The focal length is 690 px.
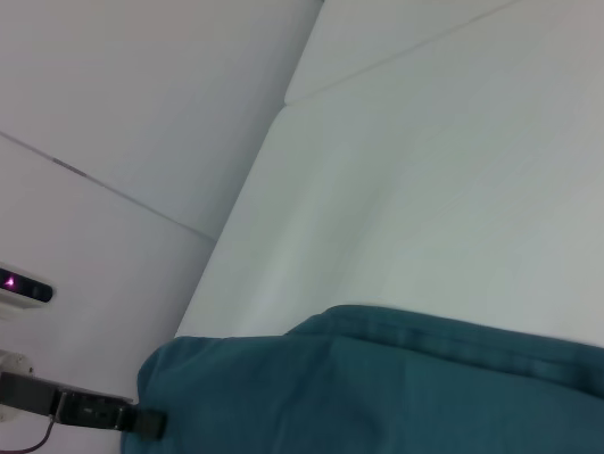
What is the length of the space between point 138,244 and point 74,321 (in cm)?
15.0

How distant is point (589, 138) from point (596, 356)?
147 mm

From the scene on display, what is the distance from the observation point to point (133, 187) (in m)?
1.08

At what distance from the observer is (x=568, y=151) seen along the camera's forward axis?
0.43 m

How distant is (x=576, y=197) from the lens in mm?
405

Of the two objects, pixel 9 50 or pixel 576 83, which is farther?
pixel 9 50

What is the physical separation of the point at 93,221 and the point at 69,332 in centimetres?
17.3

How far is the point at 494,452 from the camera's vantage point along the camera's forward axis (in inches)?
14.20

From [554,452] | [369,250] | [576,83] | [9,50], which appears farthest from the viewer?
[9,50]

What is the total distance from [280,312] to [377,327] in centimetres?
20.2

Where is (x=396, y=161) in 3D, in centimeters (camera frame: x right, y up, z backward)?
(8.5, 6.0, -62.2)

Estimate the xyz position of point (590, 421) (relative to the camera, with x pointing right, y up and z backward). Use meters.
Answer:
(0.136, -0.092, -0.320)

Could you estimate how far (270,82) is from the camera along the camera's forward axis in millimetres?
1135

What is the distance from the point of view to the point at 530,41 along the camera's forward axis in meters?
0.52

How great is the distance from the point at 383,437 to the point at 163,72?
2.587 ft

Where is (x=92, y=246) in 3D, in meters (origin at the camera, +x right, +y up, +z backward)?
(-0.320, -0.030, -1.074)

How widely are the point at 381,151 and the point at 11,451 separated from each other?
729mm

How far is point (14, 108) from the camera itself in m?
1.01

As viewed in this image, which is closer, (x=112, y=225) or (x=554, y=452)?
(x=554, y=452)

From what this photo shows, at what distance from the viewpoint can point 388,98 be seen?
700 millimetres

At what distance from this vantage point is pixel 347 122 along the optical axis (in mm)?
772

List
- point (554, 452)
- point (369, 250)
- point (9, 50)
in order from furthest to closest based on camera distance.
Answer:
point (9, 50)
point (369, 250)
point (554, 452)
